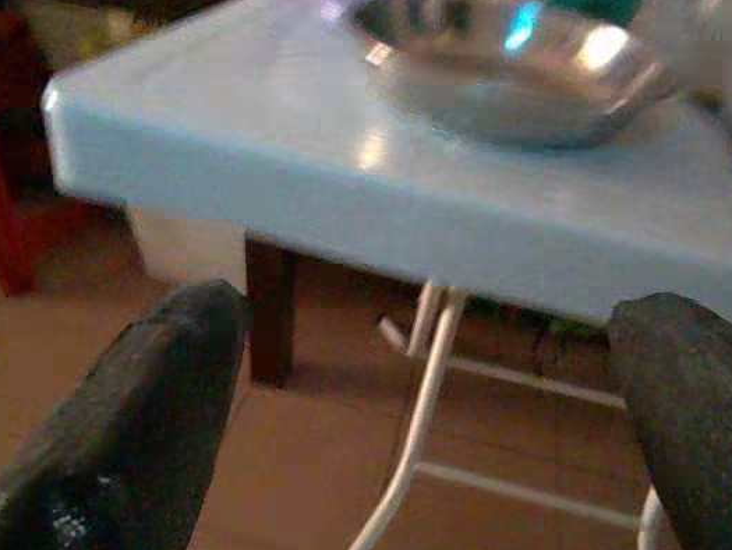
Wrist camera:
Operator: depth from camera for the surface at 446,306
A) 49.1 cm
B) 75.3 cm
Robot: B
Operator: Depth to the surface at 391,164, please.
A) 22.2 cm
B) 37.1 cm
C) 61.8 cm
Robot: A
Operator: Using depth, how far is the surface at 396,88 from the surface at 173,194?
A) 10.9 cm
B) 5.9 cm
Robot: A
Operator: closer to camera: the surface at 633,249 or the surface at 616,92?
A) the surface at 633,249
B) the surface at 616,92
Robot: A
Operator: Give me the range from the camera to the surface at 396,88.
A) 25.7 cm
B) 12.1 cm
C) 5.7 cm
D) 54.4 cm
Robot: A
